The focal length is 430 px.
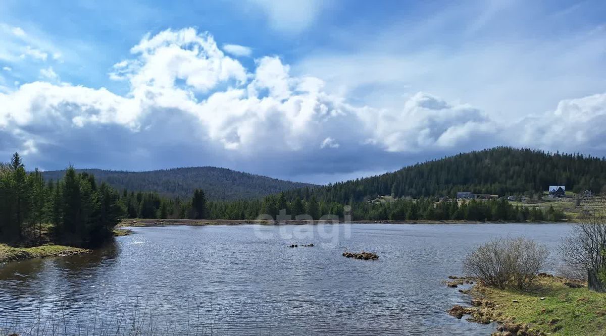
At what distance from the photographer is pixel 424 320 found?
98.1 ft

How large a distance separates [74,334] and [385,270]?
36557mm

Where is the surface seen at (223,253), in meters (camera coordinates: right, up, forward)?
(-12.76, -13.73, 69.00)

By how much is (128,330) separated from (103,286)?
16.1 metres

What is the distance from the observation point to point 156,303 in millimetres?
33594

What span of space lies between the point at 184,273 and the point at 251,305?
18.1 metres

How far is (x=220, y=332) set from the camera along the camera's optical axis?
87.0 ft

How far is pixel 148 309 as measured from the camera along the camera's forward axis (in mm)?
31562

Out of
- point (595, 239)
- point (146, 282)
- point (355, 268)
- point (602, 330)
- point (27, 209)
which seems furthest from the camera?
point (27, 209)

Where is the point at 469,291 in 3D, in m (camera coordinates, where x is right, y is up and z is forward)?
(15.27, -11.33, 39.47)

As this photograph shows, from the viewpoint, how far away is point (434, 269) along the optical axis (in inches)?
2117

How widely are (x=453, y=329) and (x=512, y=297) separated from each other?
32.7 feet

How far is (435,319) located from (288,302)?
448 inches

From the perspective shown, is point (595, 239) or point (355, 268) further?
point (355, 268)

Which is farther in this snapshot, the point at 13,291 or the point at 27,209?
the point at 27,209

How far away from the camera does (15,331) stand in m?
24.7

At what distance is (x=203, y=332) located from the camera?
86.8ft

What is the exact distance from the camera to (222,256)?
215 ft

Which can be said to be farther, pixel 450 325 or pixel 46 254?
pixel 46 254

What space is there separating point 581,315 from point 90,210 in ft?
247

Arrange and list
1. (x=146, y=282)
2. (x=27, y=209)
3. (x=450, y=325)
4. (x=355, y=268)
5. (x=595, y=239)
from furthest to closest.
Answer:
1. (x=27, y=209)
2. (x=355, y=268)
3. (x=146, y=282)
4. (x=595, y=239)
5. (x=450, y=325)

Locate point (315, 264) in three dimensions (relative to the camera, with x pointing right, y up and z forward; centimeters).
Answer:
(168, -1305, 5834)

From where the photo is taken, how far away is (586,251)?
1358 inches
